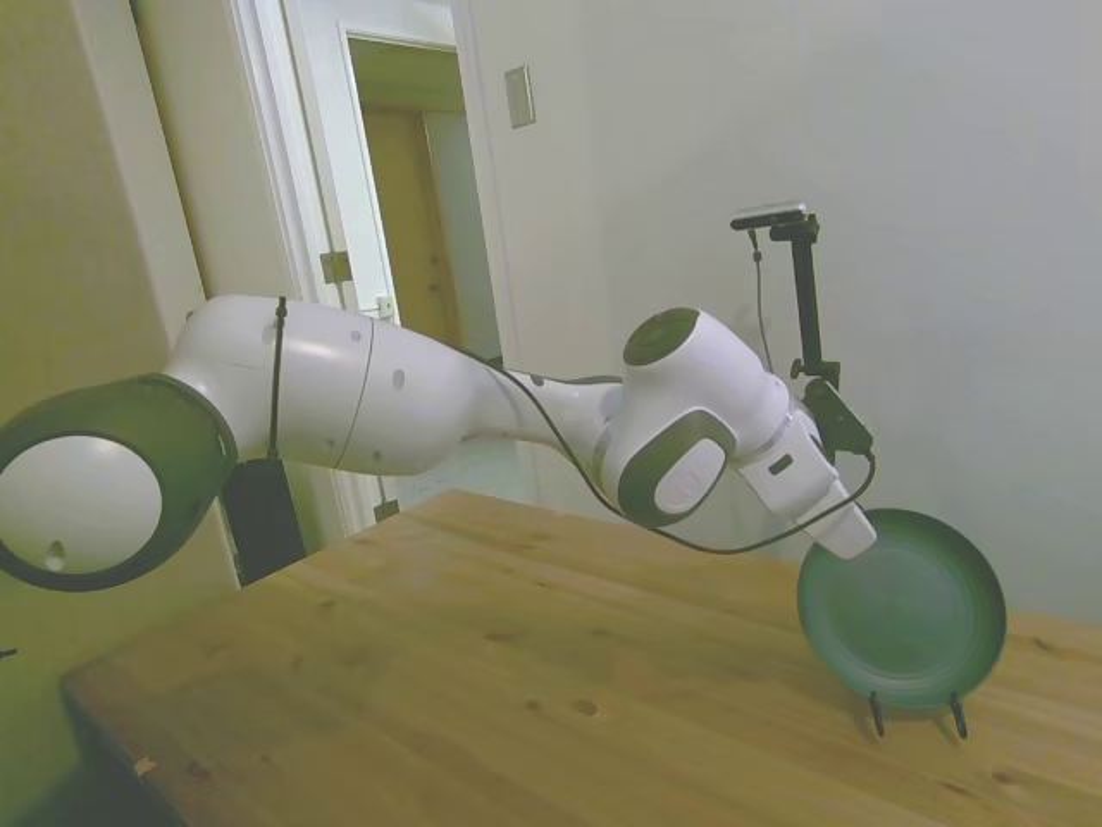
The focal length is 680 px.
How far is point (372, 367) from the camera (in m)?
0.432
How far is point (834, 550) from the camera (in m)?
0.575
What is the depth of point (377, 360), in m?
0.424
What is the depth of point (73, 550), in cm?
31.6
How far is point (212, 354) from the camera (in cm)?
38.9
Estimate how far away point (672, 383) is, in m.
0.527
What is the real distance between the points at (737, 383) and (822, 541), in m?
0.157
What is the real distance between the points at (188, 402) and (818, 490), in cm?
45.7
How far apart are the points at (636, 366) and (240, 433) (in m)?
0.291
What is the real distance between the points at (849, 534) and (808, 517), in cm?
3.8
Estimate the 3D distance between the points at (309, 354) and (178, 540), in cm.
12.5
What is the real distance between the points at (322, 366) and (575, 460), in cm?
27.1
